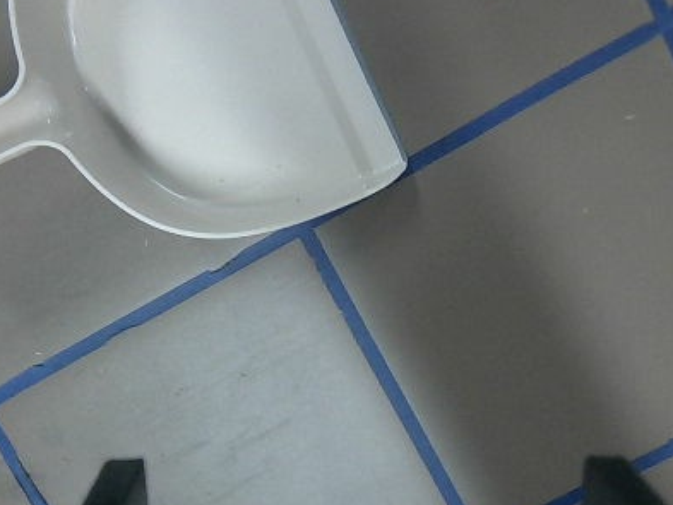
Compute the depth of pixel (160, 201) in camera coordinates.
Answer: 47.6 centimetres.
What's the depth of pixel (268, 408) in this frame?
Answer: 49.6 centimetres.
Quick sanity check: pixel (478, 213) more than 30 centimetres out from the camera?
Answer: Yes.
